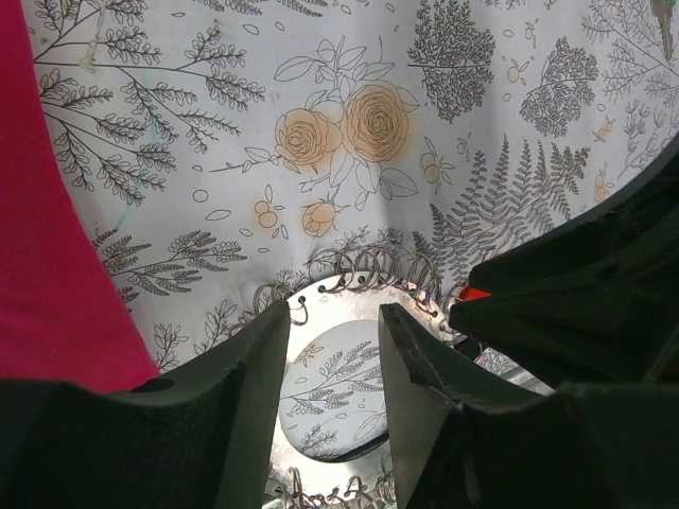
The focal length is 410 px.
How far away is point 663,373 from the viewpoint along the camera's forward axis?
6.06 inches

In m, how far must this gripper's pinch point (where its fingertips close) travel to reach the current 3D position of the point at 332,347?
0.081

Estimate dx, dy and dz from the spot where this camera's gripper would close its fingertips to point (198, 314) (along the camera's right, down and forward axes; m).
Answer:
(-0.062, 0.006, 0.040)

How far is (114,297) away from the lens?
15.8cm

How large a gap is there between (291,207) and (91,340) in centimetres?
10.0

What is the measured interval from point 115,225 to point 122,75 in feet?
0.192

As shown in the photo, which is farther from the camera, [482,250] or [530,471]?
[482,250]

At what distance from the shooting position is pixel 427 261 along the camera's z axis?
9.51 inches

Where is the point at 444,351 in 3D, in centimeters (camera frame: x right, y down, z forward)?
(2.4, 2.2, 9.7)

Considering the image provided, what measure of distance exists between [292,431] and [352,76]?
7.33 inches

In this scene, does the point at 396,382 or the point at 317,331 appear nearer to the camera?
the point at 396,382

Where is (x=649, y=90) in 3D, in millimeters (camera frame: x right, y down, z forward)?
(228, -126, 302)

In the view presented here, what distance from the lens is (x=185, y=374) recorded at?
0.081 meters

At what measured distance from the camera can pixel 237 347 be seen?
9.8 centimetres

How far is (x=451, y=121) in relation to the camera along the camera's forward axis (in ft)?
0.755

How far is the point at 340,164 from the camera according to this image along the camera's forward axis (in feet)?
0.675

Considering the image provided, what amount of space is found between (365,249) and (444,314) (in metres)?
0.071

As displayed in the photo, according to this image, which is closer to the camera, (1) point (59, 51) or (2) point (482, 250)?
(1) point (59, 51)

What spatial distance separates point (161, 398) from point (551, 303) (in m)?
0.148

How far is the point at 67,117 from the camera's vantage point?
153 mm

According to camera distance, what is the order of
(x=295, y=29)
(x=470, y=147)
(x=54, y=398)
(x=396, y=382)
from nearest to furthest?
(x=54, y=398), (x=396, y=382), (x=295, y=29), (x=470, y=147)

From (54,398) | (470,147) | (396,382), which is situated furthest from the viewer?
(470,147)

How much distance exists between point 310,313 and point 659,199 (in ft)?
0.521

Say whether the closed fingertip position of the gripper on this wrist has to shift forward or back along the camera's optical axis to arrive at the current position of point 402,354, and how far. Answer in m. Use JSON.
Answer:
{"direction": "back", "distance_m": 0.047}

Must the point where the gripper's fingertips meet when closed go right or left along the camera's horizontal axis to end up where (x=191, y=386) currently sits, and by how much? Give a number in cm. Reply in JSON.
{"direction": "left", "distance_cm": 2.3}

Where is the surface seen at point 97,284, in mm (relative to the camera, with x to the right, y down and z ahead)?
(-92, 9, 154)

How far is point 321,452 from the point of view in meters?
0.235
